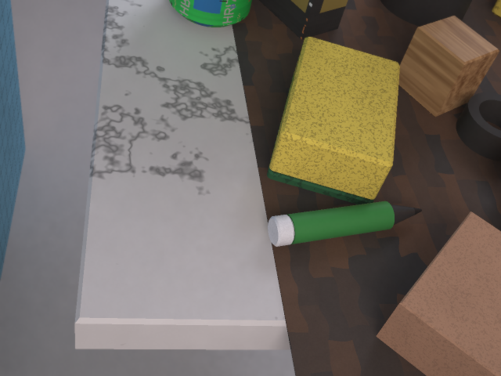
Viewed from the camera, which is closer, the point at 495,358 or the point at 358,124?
the point at 495,358

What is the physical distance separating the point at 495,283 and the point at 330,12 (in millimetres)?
244

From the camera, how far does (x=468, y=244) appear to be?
1.053 ft

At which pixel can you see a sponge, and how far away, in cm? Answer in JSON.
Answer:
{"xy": [337, 123], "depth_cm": 35.6}

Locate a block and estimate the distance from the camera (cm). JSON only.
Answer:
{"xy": [445, 64], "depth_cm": 41.5}

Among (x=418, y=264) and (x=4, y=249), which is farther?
(x=4, y=249)

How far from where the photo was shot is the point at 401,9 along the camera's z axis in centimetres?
51.1

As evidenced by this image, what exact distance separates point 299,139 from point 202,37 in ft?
0.48

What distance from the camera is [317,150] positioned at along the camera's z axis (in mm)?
345

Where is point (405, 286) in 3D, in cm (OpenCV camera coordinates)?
(8.2, 5.2, 33.8)

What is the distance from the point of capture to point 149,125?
0.38 metres

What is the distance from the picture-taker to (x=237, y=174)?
36.9 cm

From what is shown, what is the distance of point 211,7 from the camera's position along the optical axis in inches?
17.24

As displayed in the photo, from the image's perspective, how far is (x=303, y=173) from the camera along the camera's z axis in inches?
14.17

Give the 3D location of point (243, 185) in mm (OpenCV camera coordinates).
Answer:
(-4, -2, 364)

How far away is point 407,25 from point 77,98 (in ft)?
4.44

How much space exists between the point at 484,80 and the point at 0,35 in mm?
964

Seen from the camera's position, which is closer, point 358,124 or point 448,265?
point 448,265

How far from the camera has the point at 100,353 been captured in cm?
125.9
